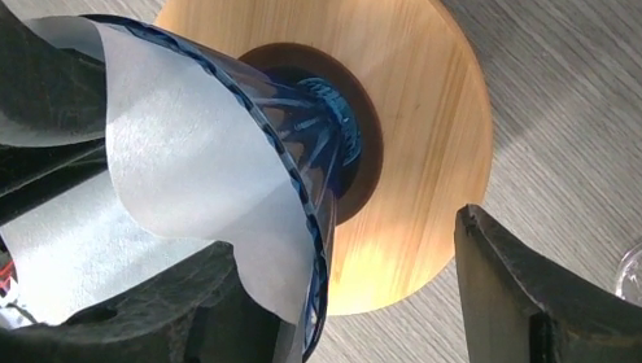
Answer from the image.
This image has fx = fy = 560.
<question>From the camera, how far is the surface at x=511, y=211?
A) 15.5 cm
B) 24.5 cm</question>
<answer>B</answer>
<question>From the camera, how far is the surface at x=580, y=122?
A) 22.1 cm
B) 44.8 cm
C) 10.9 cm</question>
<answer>A</answer>
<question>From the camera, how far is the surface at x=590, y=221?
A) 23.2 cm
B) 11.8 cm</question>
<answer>A</answer>
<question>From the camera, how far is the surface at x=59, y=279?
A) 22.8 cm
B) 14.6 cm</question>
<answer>B</answer>
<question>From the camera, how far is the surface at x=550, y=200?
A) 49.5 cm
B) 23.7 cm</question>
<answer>B</answer>
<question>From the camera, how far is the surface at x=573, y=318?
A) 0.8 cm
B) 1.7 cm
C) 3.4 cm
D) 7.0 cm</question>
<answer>D</answer>
